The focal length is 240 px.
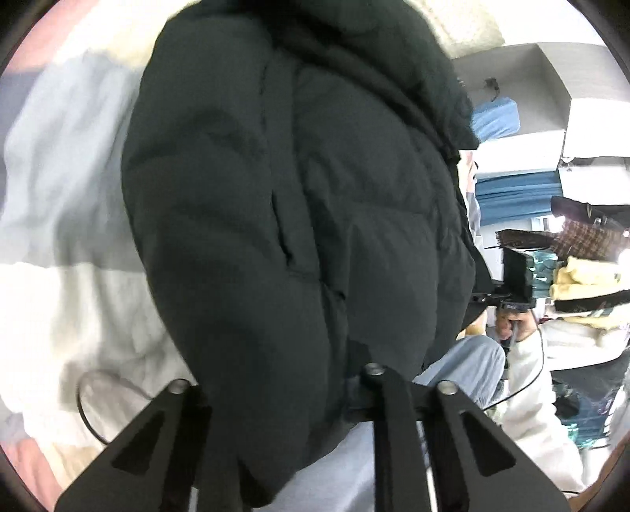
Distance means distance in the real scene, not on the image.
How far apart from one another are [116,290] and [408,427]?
0.531 feet

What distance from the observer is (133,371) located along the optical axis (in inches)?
4.51

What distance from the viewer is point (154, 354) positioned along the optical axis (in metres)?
0.13

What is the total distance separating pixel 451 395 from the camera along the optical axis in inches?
2.47

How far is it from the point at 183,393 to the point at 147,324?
0.298 ft

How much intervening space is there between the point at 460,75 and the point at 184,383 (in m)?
1.82

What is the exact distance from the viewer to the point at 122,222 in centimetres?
11.4

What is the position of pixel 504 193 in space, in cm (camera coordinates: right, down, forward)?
(165.4, -57.0, 154.6)

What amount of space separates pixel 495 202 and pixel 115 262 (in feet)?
7.69

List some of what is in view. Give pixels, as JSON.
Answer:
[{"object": "large black puffer jacket", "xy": [291, 205]}, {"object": "black cable", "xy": [81, 412]}]

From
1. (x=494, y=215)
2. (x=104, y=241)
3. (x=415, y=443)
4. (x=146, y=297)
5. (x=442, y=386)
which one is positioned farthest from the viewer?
(x=494, y=215)

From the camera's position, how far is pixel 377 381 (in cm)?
7.5

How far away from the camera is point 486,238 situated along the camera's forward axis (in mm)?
1737

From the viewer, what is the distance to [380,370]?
0.08 metres

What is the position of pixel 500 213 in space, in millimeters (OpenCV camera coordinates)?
(1624, -396, 1610)

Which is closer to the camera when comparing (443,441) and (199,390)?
(443,441)

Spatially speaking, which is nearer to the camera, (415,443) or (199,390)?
(415,443)

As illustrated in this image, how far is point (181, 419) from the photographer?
0.171ft
